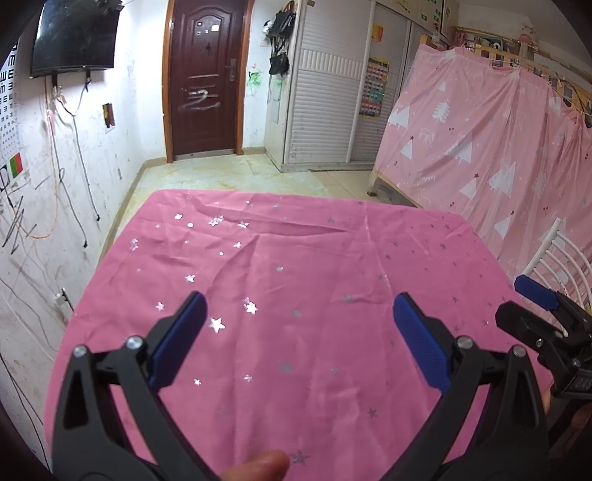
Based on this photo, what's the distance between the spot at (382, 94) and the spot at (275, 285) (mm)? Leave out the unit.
2635

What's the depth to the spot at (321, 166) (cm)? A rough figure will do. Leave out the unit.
236

